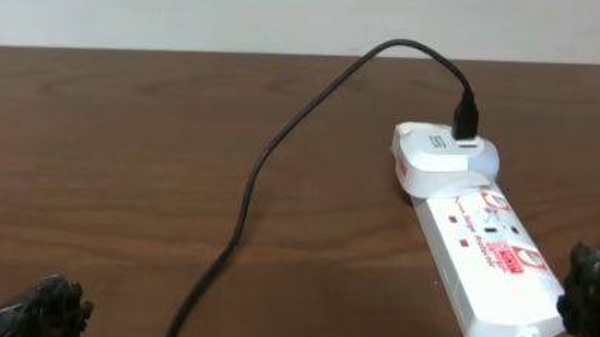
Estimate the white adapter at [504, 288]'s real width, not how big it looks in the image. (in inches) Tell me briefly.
The real-world width of the white adapter at [504, 288] is close to 2.5in.
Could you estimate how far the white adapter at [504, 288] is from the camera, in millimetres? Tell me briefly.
The distance between the lens and the white adapter at [504, 288] is 277mm.
